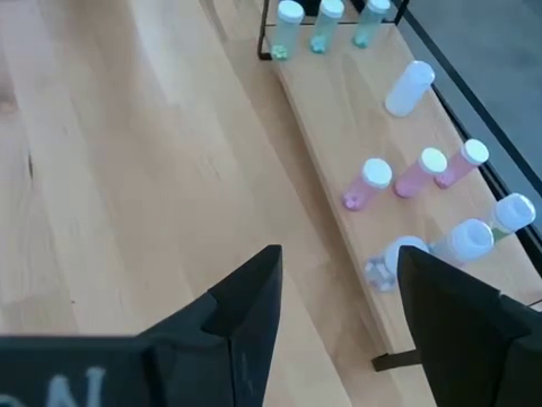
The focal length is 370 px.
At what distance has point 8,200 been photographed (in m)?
0.36

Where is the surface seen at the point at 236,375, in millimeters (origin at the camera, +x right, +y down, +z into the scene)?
(-6, 31, 66)

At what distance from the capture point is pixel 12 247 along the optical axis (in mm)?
340

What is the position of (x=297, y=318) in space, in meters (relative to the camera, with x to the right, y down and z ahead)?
(0.026, 0.110, 0.352)

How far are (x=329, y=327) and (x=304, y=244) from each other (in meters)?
0.09

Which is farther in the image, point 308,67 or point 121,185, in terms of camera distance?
point 308,67

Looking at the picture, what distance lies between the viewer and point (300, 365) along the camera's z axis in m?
0.34

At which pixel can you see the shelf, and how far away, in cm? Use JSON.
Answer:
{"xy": [332, 135], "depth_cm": 39.9}

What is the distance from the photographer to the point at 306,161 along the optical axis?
0.43 meters

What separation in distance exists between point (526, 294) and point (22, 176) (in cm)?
51.1

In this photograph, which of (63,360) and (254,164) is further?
(254,164)

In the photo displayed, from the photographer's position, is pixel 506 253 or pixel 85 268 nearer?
pixel 85 268

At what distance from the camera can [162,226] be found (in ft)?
1.21

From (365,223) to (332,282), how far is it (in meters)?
0.07

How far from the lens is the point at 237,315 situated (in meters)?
0.07

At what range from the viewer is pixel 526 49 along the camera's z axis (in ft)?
6.96

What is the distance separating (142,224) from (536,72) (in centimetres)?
253.2

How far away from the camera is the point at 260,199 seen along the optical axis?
40.0 cm
